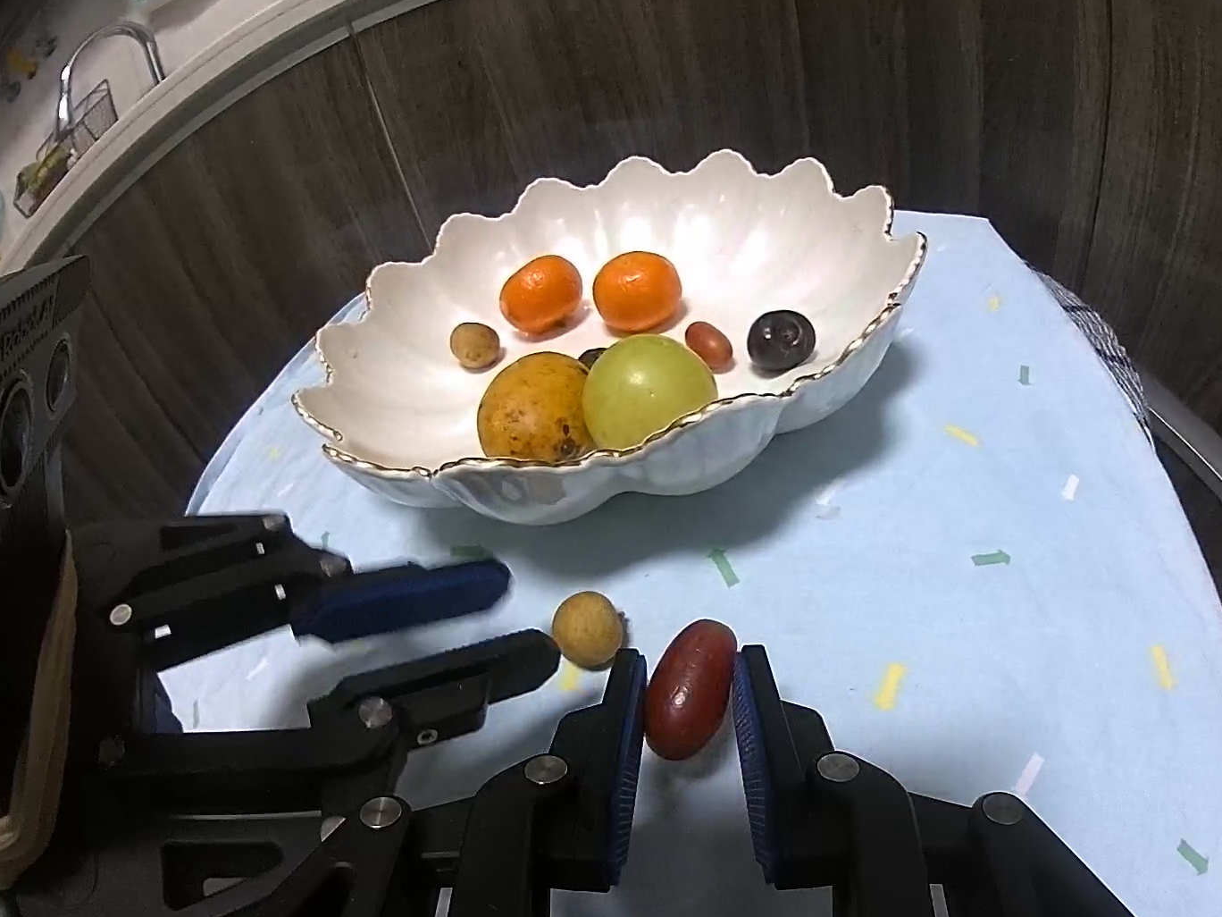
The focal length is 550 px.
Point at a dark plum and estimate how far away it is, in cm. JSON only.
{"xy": [780, 340], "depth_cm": 21.5}
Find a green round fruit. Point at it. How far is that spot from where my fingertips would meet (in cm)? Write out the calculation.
Where the fingertips would meet: at (691, 670), depth ≈ 12.9 cm
Green round fruit: at (648, 391), depth ≈ 17.7 cm
Forward = object depth − fingertip depth = 17.7 − 12.9 = 4.8 cm
Right of the fingertips ≈ -1.4 cm
Down from the fingertips ≈ -7.8 cm
Straight-line distance = √(forward² + right² + down²) = √(4.8² + (-1.4)² + (-7.8)²) = 9.3 cm
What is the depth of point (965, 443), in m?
0.196
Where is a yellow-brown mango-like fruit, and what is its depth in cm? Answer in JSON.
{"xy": [537, 405], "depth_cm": 18.9}
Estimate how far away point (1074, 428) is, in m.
0.188
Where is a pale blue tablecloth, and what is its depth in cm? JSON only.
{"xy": [992, 530], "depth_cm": 16.9}
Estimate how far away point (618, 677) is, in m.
0.109
